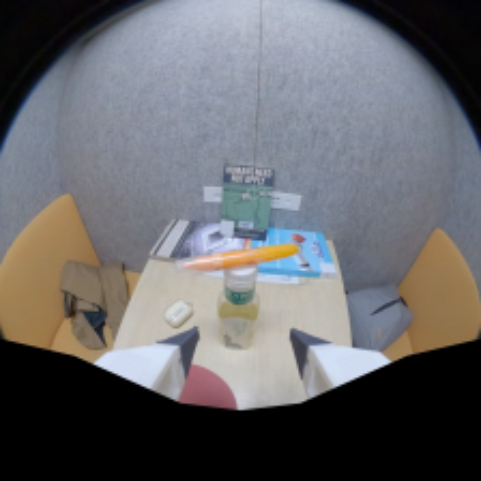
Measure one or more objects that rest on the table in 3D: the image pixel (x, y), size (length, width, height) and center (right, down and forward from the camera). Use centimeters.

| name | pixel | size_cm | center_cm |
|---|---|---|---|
| clear plastic bottle | [239, 301] | [5.8, 3.5, 20.4] | [-0.6, 12.2, 26.1] |

